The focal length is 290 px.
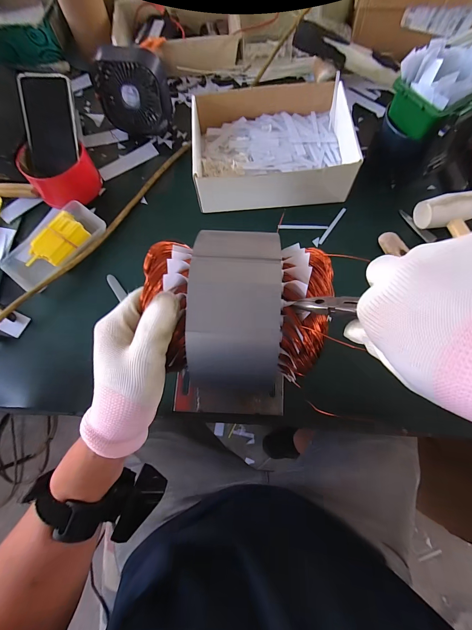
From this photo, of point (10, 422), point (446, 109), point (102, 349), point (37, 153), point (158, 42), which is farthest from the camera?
point (10, 422)

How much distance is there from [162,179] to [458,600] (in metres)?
1.496

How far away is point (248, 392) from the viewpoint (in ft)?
1.183

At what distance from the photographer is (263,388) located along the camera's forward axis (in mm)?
359

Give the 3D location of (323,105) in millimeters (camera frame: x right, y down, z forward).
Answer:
(150, -357, 493)

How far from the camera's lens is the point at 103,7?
58.5 centimetres

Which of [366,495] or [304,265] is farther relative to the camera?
[366,495]

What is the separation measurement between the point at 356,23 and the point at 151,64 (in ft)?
1.363

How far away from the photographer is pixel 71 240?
45.0 centimetres

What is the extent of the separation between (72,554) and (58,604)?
1.82 inches

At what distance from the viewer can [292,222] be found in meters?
0.485

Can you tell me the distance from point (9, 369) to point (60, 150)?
1.158 ft

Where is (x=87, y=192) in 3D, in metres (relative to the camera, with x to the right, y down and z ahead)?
(-0.248, -0.205, 0.483)

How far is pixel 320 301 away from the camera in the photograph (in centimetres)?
22.0

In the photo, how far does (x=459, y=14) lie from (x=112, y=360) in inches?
33.16

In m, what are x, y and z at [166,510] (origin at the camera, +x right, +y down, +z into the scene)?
(-0.109, 0.308, 0.454)

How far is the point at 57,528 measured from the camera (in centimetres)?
23.9

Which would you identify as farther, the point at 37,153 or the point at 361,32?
the point at 361,32

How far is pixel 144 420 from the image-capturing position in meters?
0.232

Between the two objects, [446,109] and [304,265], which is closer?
[304,265]

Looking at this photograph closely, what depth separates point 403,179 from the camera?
0.463 meters

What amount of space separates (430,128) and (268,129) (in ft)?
0.773

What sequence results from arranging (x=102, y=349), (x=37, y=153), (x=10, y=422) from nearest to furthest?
1. (x=102, y=349)
2. (x=37, y=153)
3. (x=10, y=422)
